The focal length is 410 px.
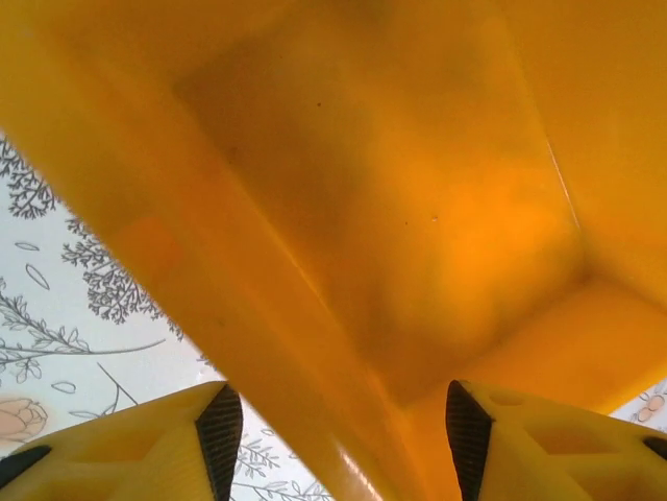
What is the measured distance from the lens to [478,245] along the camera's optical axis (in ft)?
0.490

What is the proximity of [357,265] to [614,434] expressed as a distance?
0.294 feet

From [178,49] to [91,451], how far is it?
0.100 meters

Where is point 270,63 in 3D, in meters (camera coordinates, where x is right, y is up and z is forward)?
(-0.019, 0.054, 0.117)

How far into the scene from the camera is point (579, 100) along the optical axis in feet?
0.407

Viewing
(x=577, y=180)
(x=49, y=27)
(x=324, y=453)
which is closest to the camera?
(x=324, y=453)

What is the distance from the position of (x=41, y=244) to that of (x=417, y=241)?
119mm

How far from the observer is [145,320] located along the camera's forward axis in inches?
5.22

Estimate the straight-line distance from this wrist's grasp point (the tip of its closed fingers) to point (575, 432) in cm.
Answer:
4.7

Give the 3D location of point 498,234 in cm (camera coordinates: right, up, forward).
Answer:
(6.0, 0.6, 15.0)

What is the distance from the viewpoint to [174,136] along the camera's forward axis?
113 mm

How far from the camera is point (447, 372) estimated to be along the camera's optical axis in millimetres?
162

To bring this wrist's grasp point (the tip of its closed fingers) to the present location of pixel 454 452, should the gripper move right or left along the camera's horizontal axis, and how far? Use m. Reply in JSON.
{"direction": "right", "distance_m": 0.024}

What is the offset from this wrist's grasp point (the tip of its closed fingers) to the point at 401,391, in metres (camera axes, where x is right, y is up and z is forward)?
(0.024, -0.021, 0.066)

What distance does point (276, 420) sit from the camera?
2.81 inches

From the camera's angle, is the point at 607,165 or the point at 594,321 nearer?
the point at 607,165

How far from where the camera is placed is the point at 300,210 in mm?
132

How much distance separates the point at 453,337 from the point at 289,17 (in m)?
0.125

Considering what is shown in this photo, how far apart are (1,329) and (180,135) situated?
0.083m

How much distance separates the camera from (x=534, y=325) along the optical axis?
0.539 ft

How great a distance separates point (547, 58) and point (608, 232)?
0.066 m

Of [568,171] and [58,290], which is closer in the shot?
[58,290]

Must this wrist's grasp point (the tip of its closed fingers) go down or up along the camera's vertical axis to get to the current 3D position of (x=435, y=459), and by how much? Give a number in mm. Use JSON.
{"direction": "down", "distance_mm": 37}

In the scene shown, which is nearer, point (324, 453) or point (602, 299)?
point (324, 453)

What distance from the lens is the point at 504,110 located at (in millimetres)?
136

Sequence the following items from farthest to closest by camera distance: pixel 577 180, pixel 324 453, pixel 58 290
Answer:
pixel 577 180, pixel 58 290, pixel 324 453

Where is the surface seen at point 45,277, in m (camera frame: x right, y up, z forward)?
(-0.089, -0.008, 0.122)
